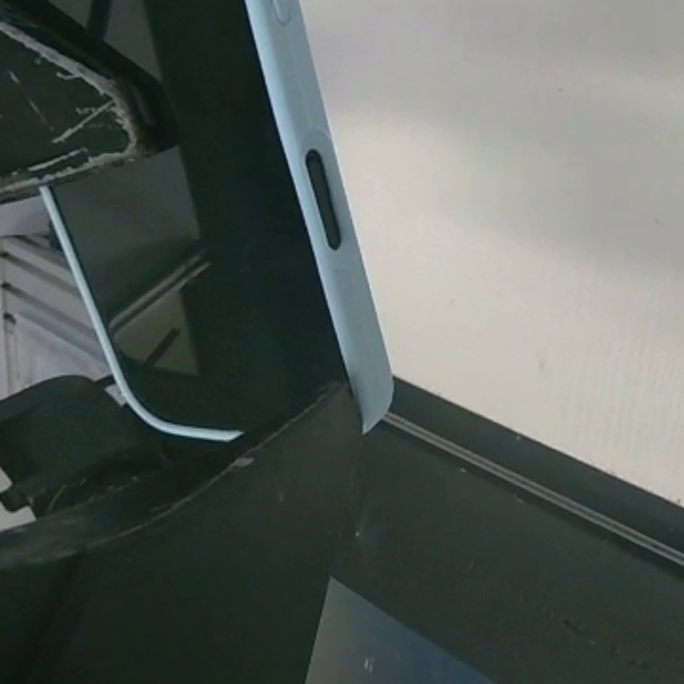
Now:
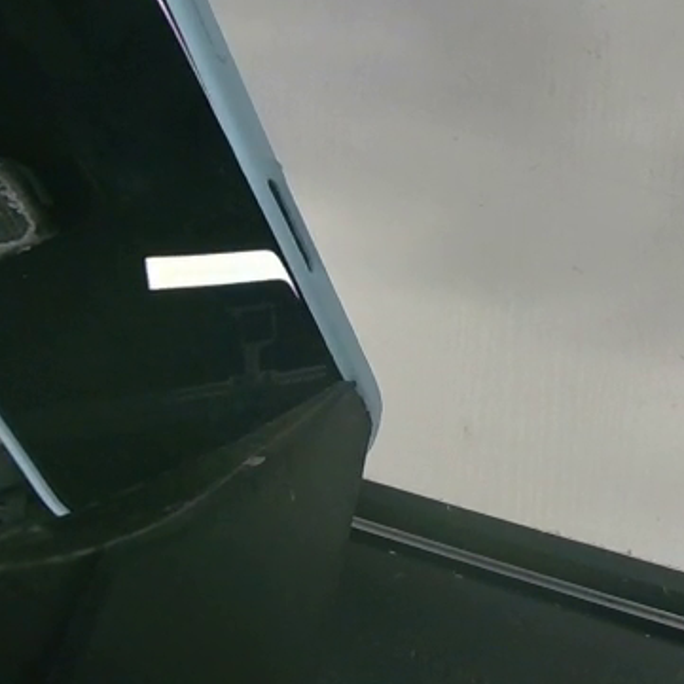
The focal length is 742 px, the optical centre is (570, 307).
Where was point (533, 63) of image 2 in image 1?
[639, 23]
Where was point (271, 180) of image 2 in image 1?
moved
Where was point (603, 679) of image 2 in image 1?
[640, 618]
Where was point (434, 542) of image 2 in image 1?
[501, 468]
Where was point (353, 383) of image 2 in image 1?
on the gripper
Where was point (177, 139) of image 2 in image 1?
moved
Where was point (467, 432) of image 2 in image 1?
[541, 368]
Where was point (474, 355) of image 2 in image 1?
[555, 296]
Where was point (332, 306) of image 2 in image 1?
moved
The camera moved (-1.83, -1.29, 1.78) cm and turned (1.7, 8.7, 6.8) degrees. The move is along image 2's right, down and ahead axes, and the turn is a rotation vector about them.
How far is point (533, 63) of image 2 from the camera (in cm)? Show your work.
Match in image 1: (639, 23)
Lens distortion: small
With the camera's turn undone = (639, 23) rotated by (-1.7, -8.7, -6.8) degrees = (494, 48)
Parallax in x = 494 - 533 = -39 px
Pixels from centre = 494 - 570 = -76 px
Depth = (focal length * move right - pixels from centre * move ahead) / parallax = (742 * (-1.83) - (-76) * 1.78) / (-39) = (-1357.86 - (-135.28)) / (-39) = -1222.58 / (-39) = 31.3 cm
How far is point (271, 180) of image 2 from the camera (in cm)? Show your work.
Match in image 1: it moved, so can't triangulate
Depth: about 12.6 cm
